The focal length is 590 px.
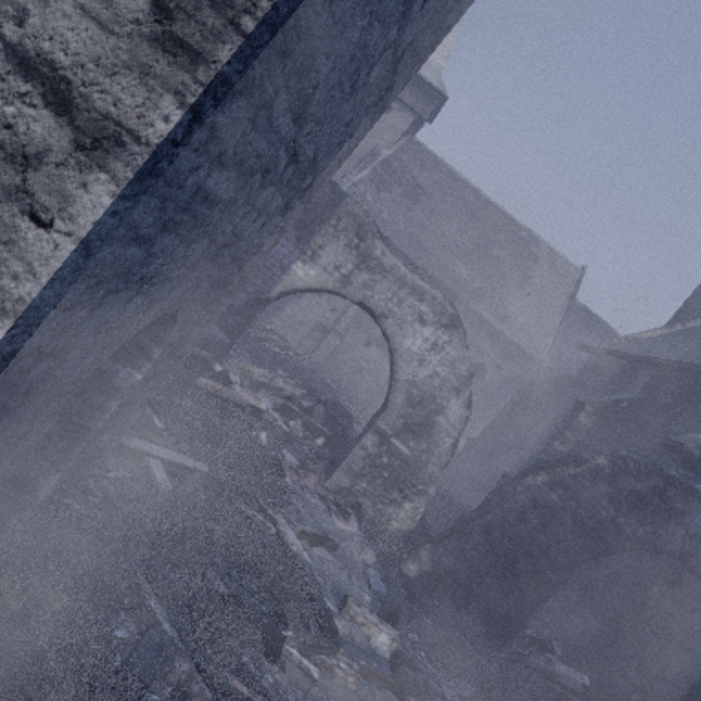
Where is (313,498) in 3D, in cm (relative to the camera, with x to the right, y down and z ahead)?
(-62, 233, 964)

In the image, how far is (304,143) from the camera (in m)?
3.13

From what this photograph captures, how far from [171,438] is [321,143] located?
4.65m

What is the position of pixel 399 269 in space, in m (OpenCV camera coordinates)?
(0.84, -1.46, 10.28)

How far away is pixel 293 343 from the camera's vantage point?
28678 mm

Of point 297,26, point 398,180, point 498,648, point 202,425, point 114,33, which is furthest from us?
point 398,180

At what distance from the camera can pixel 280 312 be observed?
2852 cm

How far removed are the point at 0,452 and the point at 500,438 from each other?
2031 centimetres

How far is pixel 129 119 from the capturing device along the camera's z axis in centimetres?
157

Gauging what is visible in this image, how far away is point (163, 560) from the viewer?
449 cm

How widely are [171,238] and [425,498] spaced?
872cm

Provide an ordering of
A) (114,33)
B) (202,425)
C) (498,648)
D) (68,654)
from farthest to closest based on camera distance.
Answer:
(498,648), (202,425), (68,654), (114,33)

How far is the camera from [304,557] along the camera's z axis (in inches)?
274

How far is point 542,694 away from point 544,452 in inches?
351

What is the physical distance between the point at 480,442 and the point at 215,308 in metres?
18.4

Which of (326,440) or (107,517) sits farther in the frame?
(326,440)

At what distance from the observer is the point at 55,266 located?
5.23 feet

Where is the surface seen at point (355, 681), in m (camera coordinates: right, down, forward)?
(0.03, 2.94, 5.58)

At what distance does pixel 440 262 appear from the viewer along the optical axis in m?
29.1

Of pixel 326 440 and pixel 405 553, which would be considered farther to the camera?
pixel 326 440

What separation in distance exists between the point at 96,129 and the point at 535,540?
9036 mm

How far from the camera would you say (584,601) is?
1228 centimetres

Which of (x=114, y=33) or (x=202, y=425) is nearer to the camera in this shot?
(x=114, y=33)
